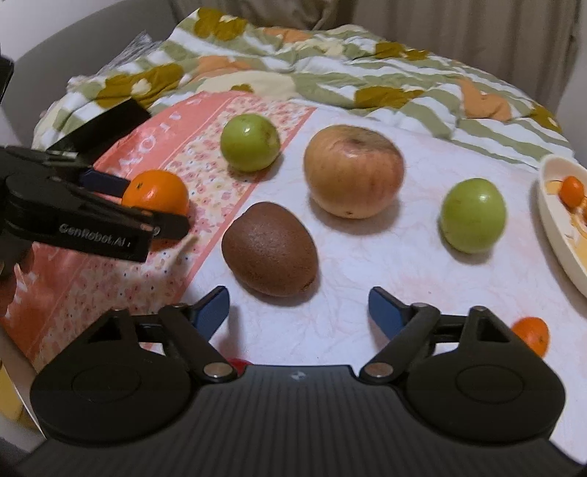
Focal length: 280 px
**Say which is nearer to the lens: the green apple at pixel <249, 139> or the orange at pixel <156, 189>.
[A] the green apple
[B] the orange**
B

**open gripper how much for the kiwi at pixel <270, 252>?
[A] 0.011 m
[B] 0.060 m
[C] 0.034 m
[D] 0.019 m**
B

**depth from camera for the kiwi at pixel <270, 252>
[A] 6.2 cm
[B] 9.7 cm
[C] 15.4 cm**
C

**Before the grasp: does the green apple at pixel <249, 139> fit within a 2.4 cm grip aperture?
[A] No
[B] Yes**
A

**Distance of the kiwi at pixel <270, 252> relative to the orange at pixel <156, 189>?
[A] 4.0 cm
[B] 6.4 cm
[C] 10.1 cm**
C

